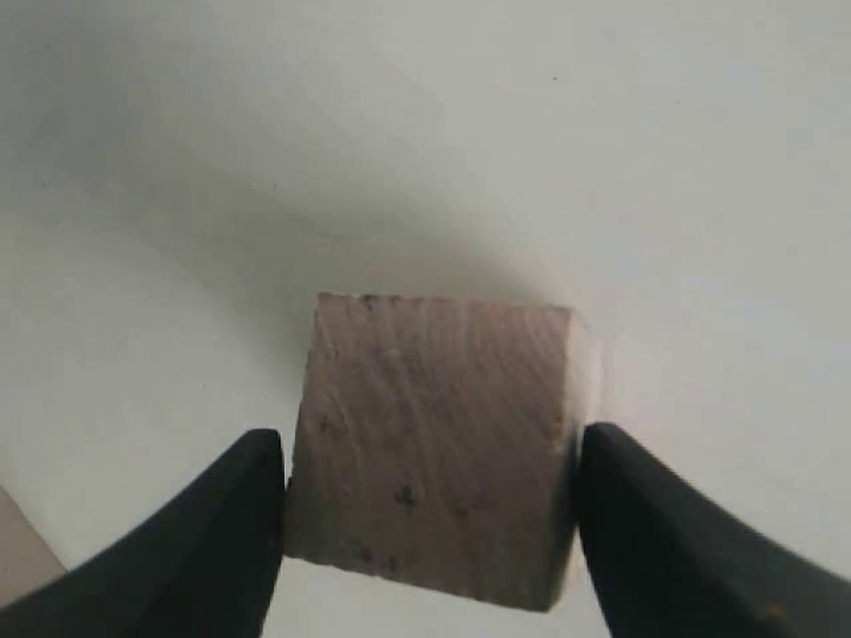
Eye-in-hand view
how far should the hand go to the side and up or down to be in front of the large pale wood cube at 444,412 2 mm to the right, 16 mm up
